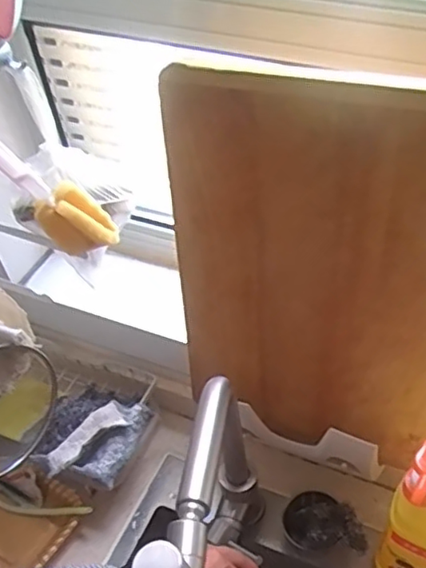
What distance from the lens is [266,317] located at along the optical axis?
0.597 metres

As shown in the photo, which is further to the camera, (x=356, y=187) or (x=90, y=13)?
(x=90, y=13)

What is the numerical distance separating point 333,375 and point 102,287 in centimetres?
40.9

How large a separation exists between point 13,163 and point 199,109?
0.155 m

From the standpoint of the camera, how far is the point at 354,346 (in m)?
0.576

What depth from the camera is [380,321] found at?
1.793ft

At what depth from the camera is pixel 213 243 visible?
579mm

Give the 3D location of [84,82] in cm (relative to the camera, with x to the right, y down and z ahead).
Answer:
(-14.9, -23.3, 76.8)

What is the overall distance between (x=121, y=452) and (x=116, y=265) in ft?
0.918

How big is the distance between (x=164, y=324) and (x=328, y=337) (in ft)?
1.328

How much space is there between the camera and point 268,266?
559 mm

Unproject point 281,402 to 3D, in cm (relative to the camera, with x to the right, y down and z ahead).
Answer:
(7.7, 13.3, 65.2)

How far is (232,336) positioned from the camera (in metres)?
0.638

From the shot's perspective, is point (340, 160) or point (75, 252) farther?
point (75, 252)

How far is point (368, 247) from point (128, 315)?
0.492 m

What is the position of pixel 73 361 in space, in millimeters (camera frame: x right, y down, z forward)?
(-191, 112, 843)

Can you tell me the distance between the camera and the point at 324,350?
592 millimetres

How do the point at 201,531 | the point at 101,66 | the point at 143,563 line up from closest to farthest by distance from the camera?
the point at 143,563, the point at 201,531, the point at 101,66

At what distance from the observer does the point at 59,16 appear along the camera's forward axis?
1.997 ft

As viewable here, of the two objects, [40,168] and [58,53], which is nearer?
[40,168]

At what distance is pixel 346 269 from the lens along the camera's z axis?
532 millimetres

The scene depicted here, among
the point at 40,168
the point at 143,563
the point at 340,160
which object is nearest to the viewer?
the point at 143,563

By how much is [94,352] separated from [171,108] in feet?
1.355
